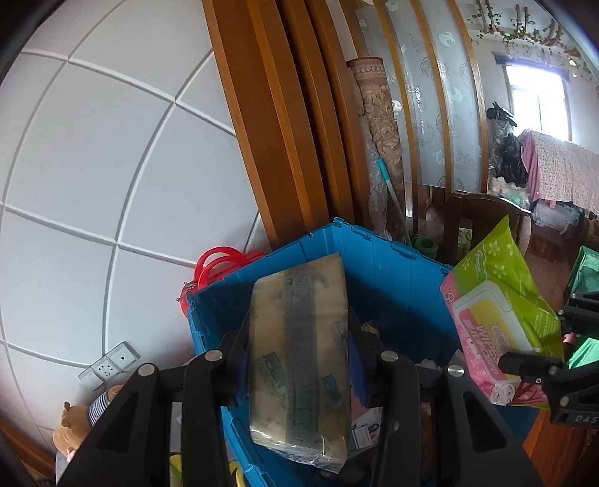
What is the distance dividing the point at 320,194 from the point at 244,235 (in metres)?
0.290

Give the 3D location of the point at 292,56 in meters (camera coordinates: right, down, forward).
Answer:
(-0.023, -0.644, 0.546)

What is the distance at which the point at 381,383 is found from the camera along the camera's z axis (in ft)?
0.229

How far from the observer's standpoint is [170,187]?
555mm

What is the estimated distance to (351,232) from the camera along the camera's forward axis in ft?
1.736

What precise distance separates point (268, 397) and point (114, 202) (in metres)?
0.633

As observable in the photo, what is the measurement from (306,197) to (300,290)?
25.33 inches

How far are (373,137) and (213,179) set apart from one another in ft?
2.458

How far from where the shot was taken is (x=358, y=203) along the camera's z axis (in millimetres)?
925

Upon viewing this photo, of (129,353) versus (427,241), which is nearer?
(129,353)

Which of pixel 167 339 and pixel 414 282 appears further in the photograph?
pixel 167 339

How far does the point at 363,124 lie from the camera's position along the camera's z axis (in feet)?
2.852

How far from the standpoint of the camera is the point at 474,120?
2.528ft

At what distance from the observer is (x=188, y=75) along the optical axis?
0.467 meters

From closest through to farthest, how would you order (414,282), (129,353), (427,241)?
(414,282)
(129,353)
(427,241)

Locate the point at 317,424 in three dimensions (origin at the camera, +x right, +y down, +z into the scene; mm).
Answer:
(7, 66, 71)

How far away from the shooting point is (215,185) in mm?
650
